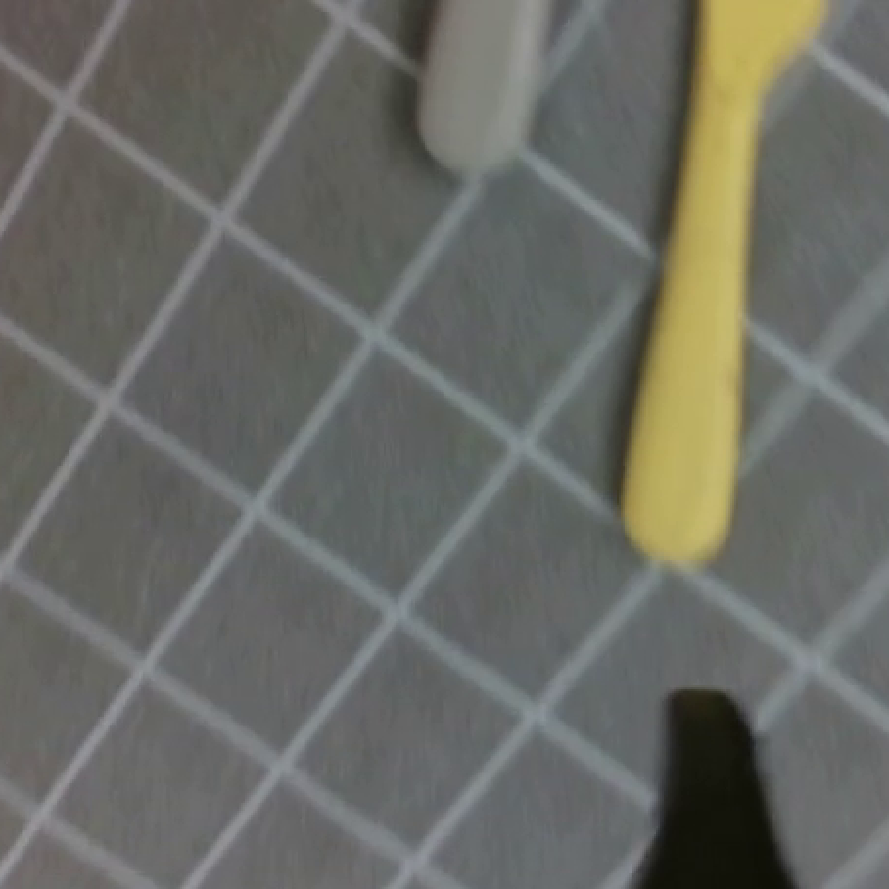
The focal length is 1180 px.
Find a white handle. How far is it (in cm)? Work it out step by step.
Position in the image: (488, 44)
Opposite edges: (425, 71), (537, 90)
Span in the image = √((537 - 425)² + (90 - 71)²) = 114 px
Real span ≈ 2.4 cm
Depth = focal length · real span / span in the image = 1180 · 2.4 / 114 = 24.8 cm
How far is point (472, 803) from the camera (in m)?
0.290
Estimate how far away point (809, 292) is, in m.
0.254
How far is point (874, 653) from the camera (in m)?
0.270
